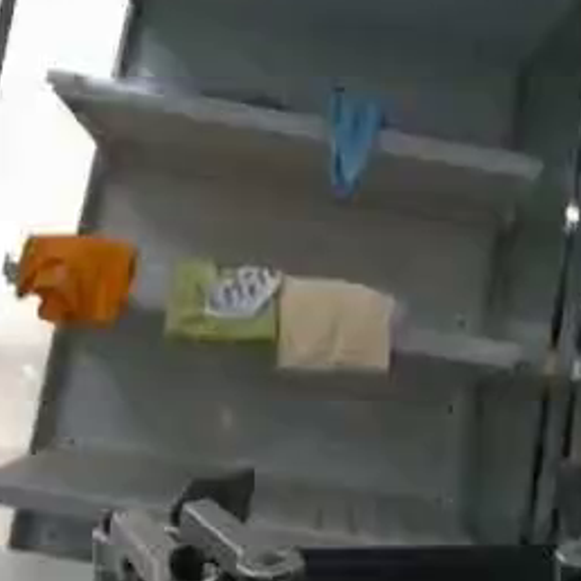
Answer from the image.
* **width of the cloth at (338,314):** 0.2 meters
